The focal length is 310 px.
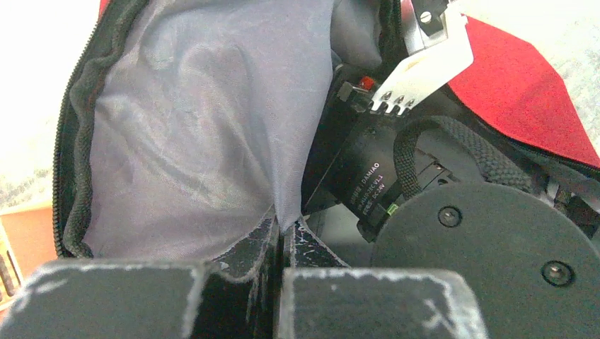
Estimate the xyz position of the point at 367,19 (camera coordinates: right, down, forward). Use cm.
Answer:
(3.5, -7.8, 15.4)

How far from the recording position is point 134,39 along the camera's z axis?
0.182m

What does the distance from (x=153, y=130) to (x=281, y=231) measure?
118 mm

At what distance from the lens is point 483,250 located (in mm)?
80

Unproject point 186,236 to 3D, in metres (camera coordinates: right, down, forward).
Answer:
(-0.064, 0.037, 0.172)

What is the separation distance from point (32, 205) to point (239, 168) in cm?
28.8

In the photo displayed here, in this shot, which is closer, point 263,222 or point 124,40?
point 263,222

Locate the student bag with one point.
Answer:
[509,92]

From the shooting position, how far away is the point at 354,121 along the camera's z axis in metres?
0.153

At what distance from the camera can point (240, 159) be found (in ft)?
0.562

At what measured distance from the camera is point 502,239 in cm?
7.8

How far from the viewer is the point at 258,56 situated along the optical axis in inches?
6.32

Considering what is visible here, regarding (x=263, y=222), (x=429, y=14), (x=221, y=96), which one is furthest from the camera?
(x=221, y=96)

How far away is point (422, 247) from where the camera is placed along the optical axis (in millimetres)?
86

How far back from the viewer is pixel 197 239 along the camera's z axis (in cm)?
17.1

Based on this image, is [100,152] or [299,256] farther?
[100,152]

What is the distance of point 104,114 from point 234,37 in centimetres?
9.1

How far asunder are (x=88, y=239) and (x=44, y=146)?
0.302 metres
